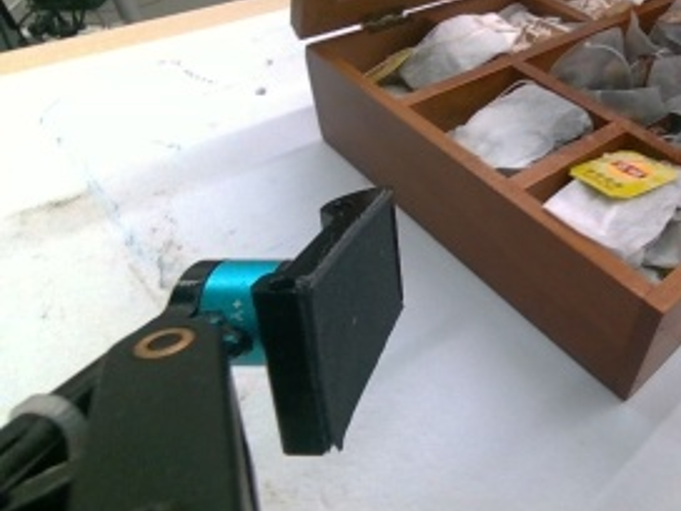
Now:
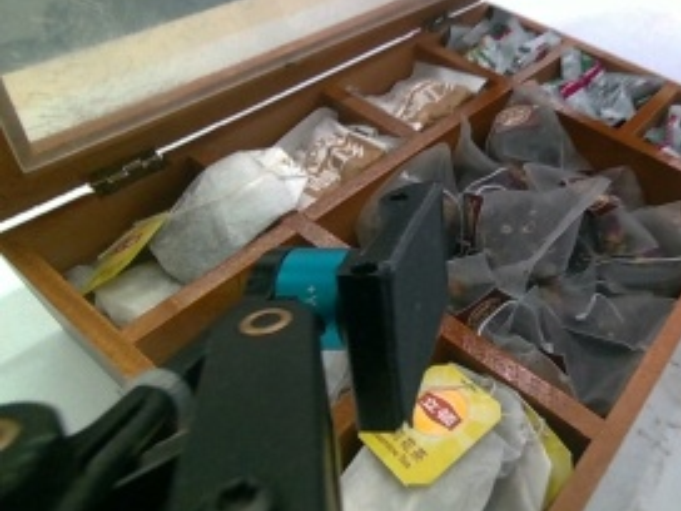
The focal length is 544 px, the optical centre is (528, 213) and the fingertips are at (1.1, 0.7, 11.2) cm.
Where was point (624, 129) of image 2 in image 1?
out of view
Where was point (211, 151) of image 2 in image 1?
[441, 15]
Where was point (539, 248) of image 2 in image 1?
out of view
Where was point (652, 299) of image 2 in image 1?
out of view
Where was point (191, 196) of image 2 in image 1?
[430, 39]
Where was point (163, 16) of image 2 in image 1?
out of view
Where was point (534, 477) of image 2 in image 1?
out of view
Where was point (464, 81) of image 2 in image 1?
out of view
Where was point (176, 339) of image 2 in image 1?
[430, 112]
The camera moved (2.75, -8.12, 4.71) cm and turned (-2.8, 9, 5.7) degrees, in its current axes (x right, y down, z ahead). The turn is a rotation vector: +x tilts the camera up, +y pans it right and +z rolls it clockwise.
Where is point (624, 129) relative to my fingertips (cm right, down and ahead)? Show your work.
In image 1: out of view, so can't triangulate
Depth by eye ≈ 25.4 cm
Right of the camera = (x − centre x) × depth / focal length = (624 − 528) × 25.4 / 544 = 4.5 cm
Down from the camera = (y − centre y) × depth / focal length = (129 − 213) × 25.4 / 544 = -3.9 cm
Offset = (right, down, depth) − fingertips = (4.5, -3.9, 25.4) − (1.1, 0.7, 11.2) = (3.4, -4.6, 14.2) cm
Between the fingers? no
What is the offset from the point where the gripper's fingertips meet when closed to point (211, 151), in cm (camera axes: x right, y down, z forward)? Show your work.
In image 1: (441, 15)
Lens distortion: small
Without the rotation = (441, 15) rotated by (2.8, -9, -5.7) degrees = (326, -10)
Disparity in y = -10 − 151 = -161 px
Pixels from centre = -10 − 213 = -223 px
Depth = (focal length × move down − pixels from centre × move ahead) / disparity = (544 × (-8.12) − (-223) × 4.71) / (-161) = (-4417.28 − (-1050.33)) / (-161) = -3366.95 / (-161) = 20.9 cm
Right of the camera = (x − centre x) × depth / focal length = (211 − 528) × 20.9 / 544 = -12.2 cm
Down from the camera = (y − centre y) × depth / focal length = (151 − 213) × 20.9 / 544 = -2.4 cm
Offset = (right, down, depth) − fingertips = (-12.2, -2.4, 20.9) − (1.1, 0.7, 11.2) = (-13.3, -3.1, 9.7) cm
Between the fingers? no
